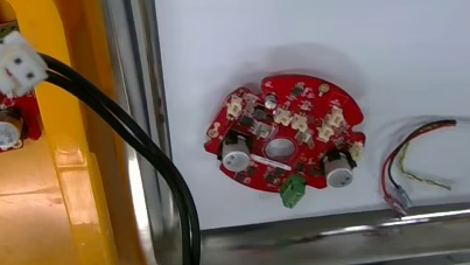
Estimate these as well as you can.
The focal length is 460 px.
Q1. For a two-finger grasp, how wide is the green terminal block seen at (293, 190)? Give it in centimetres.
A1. 1.8 cm

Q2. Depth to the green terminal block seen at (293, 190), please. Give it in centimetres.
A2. 28.2 cm

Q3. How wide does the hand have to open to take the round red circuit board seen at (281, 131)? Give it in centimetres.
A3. 9.2 cm

